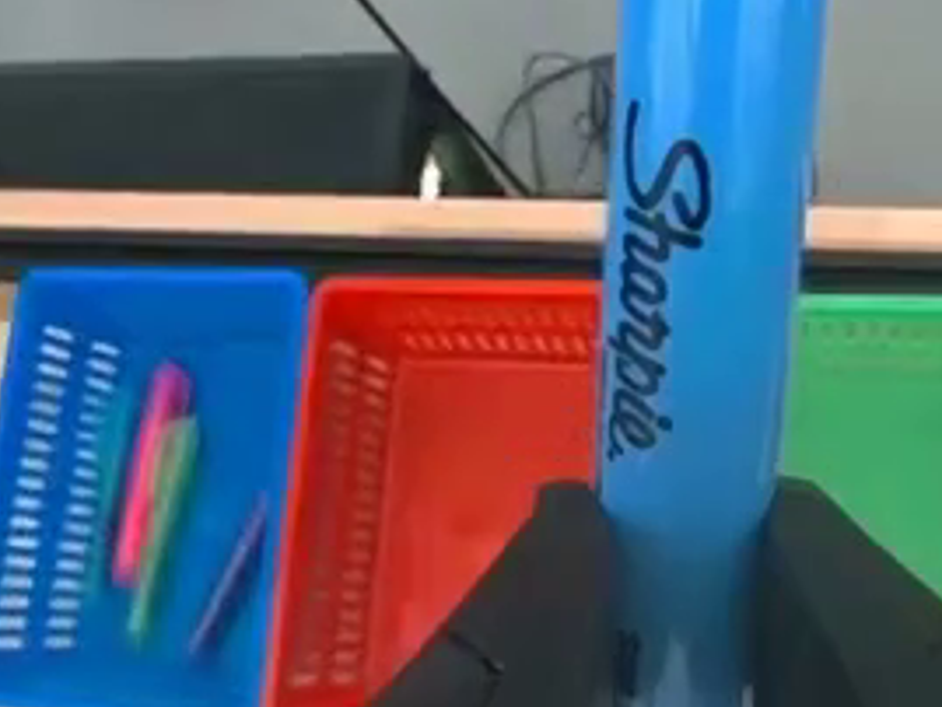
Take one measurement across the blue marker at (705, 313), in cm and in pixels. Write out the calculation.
Physical span ≈ 1.6 cm
Edge pixels: (604, 309), (793, 318)
Apparent span = √((793 - 604)² + (318 - 309)²) = 189 px
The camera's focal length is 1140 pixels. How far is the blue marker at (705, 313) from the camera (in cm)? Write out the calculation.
Depth = focal length · physical span / apparent span = 1140 · 1.6 / 189 = 9.7 cm
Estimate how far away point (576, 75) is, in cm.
136.3
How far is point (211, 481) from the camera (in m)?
0.441
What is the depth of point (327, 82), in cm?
87.1
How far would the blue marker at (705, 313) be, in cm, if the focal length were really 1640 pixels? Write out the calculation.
Depth = focal length · physical span / apparent span = 1640 · 1.6 / 189 = 13.9 cm
